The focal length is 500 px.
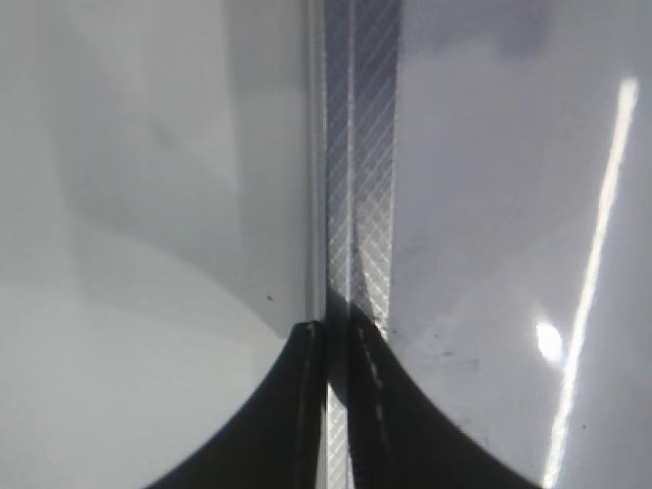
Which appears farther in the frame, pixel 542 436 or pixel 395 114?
pixel 542 436

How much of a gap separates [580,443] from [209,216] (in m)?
0.14

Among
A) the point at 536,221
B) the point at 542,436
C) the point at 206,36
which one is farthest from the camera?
the point at 542,436

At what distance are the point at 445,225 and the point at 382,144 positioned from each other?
28mm

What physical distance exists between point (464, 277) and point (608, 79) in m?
0.06

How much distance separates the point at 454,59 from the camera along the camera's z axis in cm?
11.5

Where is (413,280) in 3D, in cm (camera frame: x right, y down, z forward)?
(2.3, 1.4, 13.3)

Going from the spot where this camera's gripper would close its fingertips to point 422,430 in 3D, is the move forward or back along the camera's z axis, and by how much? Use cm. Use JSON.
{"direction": "back", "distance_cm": 4.5}

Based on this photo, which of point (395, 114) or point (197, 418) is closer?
point (395, 114)

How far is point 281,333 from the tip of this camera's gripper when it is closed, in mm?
22

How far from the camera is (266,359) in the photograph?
13.8cm

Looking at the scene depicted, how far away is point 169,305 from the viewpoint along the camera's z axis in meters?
0.13

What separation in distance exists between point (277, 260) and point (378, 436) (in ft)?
0.20

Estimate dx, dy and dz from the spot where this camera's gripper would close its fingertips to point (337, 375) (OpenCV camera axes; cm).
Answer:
(0.0, 0.0, 0.1)

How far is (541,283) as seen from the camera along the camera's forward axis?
0.14 m

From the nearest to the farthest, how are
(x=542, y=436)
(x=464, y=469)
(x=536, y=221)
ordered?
1. (x=464, y=469)
2. (x=536, y=221)
3. (x=542, y=436)

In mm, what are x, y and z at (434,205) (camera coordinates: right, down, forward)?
(28, -6, 127)

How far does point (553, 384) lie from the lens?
15.7 centimetres

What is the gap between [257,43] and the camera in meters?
0.11

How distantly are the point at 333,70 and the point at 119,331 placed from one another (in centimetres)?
8.2

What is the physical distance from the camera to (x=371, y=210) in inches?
4.87

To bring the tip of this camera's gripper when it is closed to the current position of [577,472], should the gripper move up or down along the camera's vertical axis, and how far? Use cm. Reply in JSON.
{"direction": "down", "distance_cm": 4.9}

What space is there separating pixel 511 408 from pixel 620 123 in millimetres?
89

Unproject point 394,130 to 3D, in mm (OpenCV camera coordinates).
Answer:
(16, -23, 118)

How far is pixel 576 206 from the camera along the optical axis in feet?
0.45

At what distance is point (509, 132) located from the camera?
0.12 m

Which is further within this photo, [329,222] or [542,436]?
[542,436]
